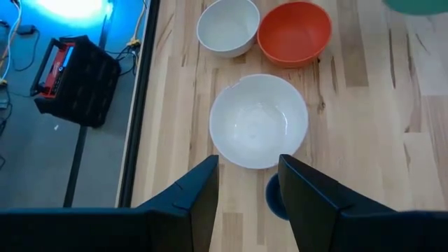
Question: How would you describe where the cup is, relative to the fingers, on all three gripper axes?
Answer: 7.1 cm right, 18.6 cm down, 21.9 cm forward

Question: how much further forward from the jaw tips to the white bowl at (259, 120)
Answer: Approx. 36.2 cm

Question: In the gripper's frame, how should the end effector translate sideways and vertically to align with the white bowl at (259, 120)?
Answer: 5.9 cm right, 9.3 cm down

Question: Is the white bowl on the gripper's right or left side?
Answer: Right

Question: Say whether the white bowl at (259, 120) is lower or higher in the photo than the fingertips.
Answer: Higher

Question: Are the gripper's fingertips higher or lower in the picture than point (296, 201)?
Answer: Higher

